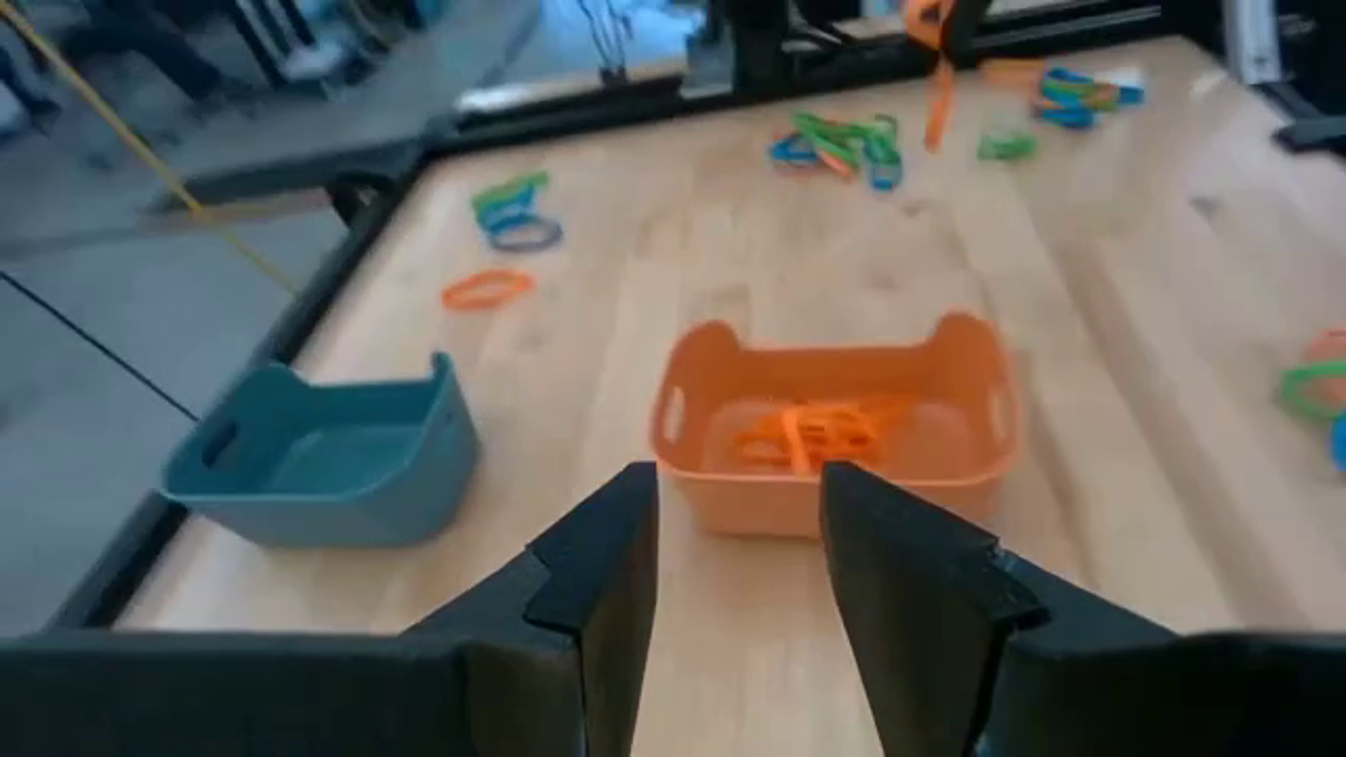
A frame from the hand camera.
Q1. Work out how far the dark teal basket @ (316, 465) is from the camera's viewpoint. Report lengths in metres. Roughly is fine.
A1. The camera is 0.42 metres from the dark teal basket @ (316, 465).

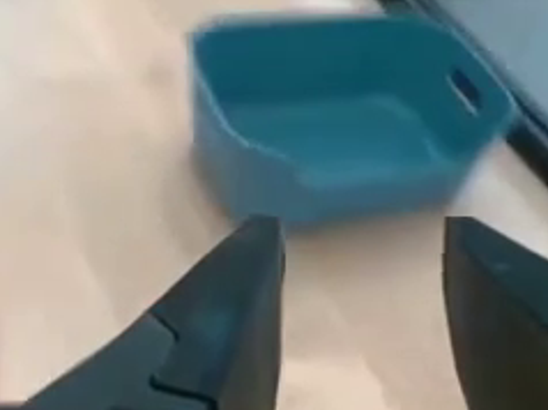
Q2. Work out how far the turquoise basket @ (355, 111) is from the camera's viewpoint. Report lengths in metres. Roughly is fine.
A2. The camera is 0.43 metres from the turquoise basket @ (355, 111).

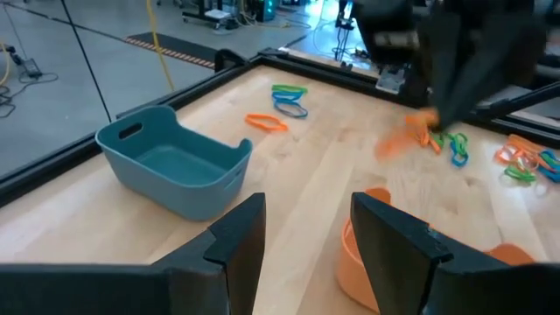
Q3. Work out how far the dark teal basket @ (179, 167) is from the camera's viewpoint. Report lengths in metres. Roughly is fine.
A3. The camera is 0.35 metres from the dark teal basket @ (179, 167).

